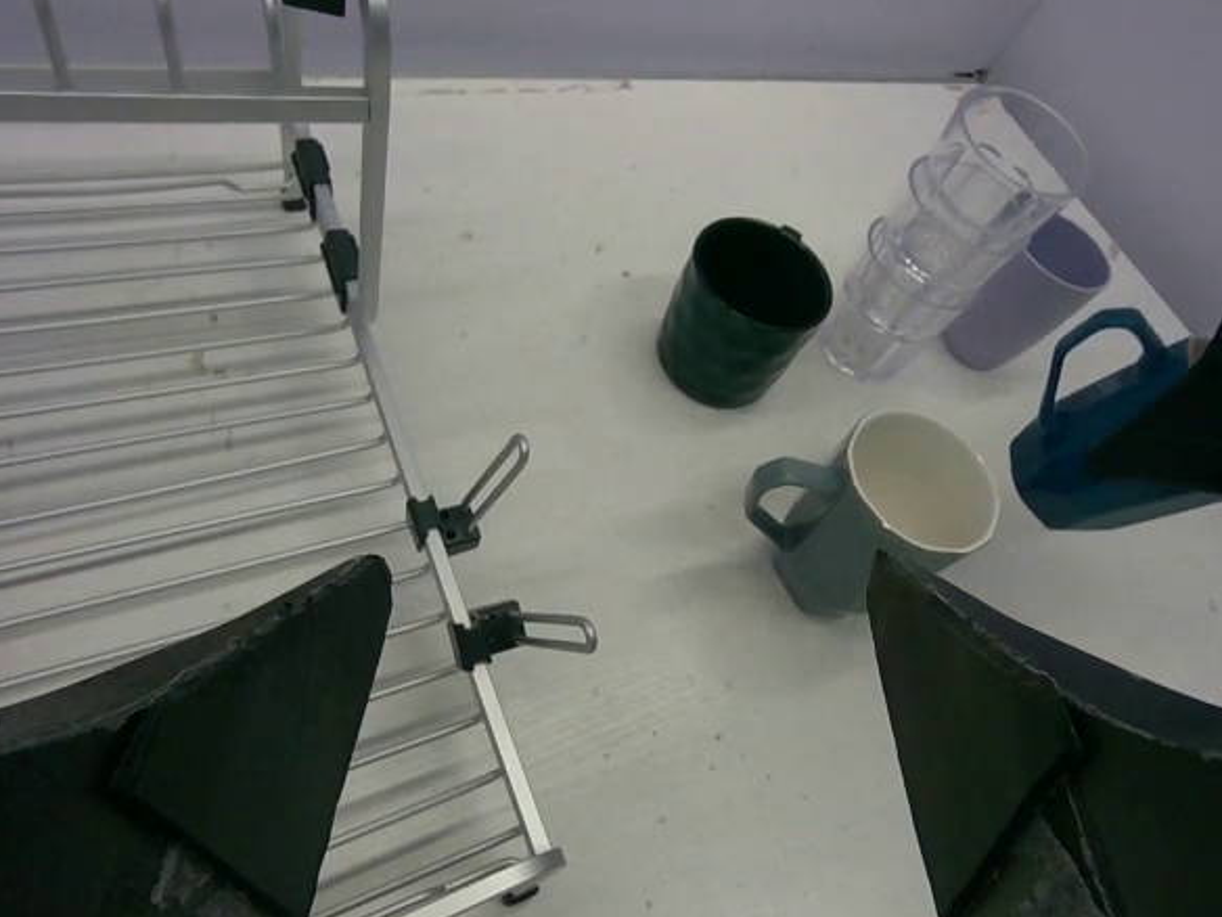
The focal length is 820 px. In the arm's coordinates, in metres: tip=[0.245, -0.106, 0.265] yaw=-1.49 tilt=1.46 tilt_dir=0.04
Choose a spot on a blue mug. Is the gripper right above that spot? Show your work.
Blue mug: pixel (1059, 484)
Spot straight below the gripper: (467, 857)
Gap right in the image ≈ 0.273 m
Gap up in the image ≈ 0.176 m
Image right, in the arm's axes = (cos(yaw), sin(yaw)) = (cos(-1.49), sin(-1.49)) = (0.081, -0.997)
Image up, in the arm's axes = (-sin(yaw), cos(yaw)) = (0.997, 0.081)
Move = gap right × image right + gap up × image up = 0.273 × (0.081, -0.997) + 0.176 × (0.997, 0.081) = (0.198, -0.258) m
Target = tip + move = (0.245, -0.106) + (0.198, -0.258) = (0.443, -0.364) m
Distance to move = √(0.198² + (-0.258)²) = 0.325 m
Lined up (within 0.02 m)? 0.325 ≥ 0.02, so no
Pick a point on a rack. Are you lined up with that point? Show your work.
Rack: pixel (195, 438)
Spot straight below the gripper: (467, 857)
Gap right in the image ≈ -0.160 m
Gap up in the image ≈ 0.183 m
Image right, in the arm's axes = (cos(yaw), sin(yaw)) = (cos(-1.49), sin(-1.49)) = (0.081, -0.997)
Image up, in the arm's axes = (-sin(yaw), cos(yaw)) = (0.997, 0.081)
Move = gap right × image right + gap up × image up = -0.160 × (0.081, -0.997) + 0.183 × (0.997, 0.081) = (0.169, 0.174) m
Target = tip + move = (0.245, -0.106) + (0.169, 0.174) = (0.414, 0.068) m
Distance to move = √(0.169² + 0.174²) = 0.243 m
Lined up (within 0.02 m)? 0.243 ≥ 0.02, so no
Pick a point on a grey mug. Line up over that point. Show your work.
Grey mug: pixel (907, 488)
Spot straight below the gripper: (467, 857)
Gap right in the image ≈ 0.196 m
Gap up in the image ≈ 0.173 m
Image right, in the arm's axes = (cos(yaw), sin(yaw)) = (cos(-1.49), sin(-1.49)) = (0.081, -0.997)
Image up, in the arm's axes = (-sin(yaw), cos(yaw)) = (0.997, 0.081)
Move = gap right × image right + gap up × image up = 0.196 × (0.081, -0.997) + 0.173 × (0.997, 0.081) = (0.188, -0.181) m
Target = tip + move = (0.245, -0.106) + (0.188, -0.181) = (0.433, -0.287) m
Distance to move = √(0.188² + (-0.181)²) = 0.261 m
Lined up before moving (within 0.02 m)? 0.261 ≥ 0.02, so no
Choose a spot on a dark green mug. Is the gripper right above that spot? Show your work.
Dark green mug: pixel (752, 296)
Spot straight below the gripper: (467, 857)
Gap right in the image ≈ 0.133 m
Gap up in the image ≈ 0.334 m
Image right, in the arm's axes = (cos(yaw), sin(yaw)) = (cos(-1.49), sin(-1.49)) = (0.081, -0.997)
Image up, in the arm's axes = (-sin(yaw), cos(yaw)) = (0.997, 0.081)
Move = gap right × image right + gap up × image up = 0.133 × (0.081, -0.997) + 0.334 × (0.997, 0.081) = (0.344, -0.106) m
Target = tip + move = (0.245, -0.106) + (0.344, -0.106) = (0.589, -0.212) m
Distance to move = √(0.344² + (-0.106)²) = 0.360 m
Lined up (within 0.02 m)? 0.360 ≥ 0.02, so no
